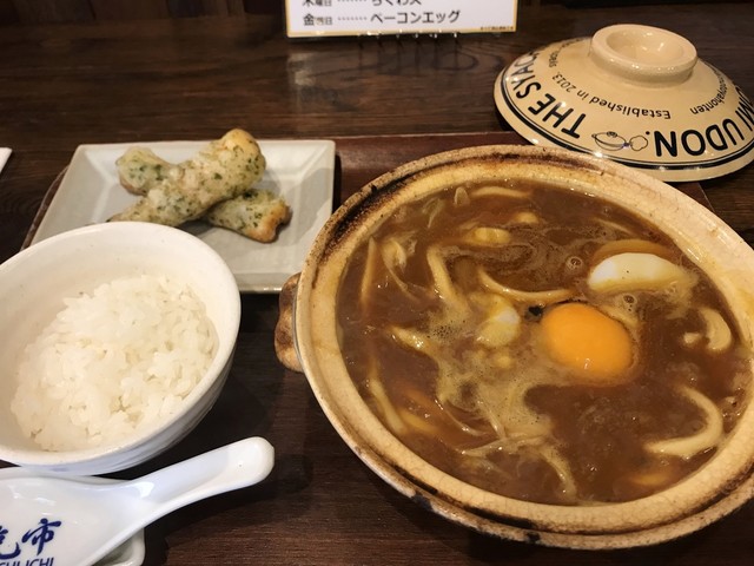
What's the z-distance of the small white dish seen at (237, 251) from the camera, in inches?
19.5 inches
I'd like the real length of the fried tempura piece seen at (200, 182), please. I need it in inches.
3.5 inches
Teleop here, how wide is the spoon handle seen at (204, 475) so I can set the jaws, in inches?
0.7 inches
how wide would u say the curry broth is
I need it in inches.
6.7 inches
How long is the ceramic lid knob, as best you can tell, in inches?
2.4 inches
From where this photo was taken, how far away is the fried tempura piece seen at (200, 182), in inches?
19.4 inches
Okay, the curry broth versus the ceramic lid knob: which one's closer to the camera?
The curry broth
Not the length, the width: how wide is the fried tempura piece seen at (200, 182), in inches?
1.1 inches
